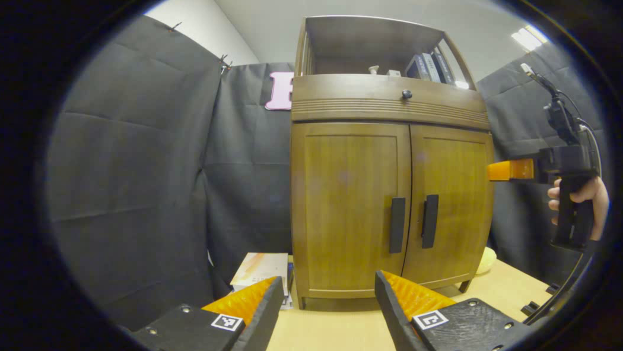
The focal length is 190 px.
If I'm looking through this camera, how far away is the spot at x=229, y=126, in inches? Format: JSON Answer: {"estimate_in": 30.6}
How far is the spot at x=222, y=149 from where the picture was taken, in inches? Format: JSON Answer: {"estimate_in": 30.5}
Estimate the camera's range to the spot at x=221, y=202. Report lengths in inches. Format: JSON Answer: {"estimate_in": 30.3}
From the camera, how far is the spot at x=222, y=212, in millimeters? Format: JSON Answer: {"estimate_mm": 766}
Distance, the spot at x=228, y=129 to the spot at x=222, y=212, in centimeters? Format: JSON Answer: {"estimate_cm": 41.6}
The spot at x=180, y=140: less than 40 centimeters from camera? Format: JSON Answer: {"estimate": false}
